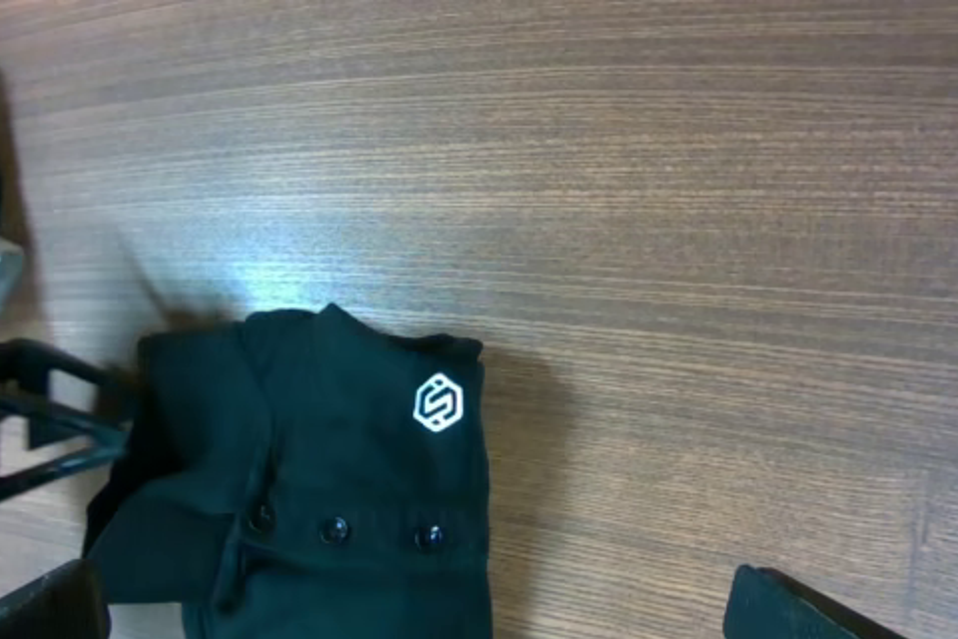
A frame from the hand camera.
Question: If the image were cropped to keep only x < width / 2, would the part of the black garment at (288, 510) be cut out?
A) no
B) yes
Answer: A)

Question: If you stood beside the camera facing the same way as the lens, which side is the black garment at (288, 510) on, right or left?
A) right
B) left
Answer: B)

